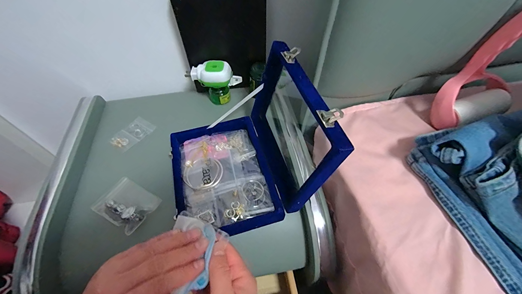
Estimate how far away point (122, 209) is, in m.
0.360
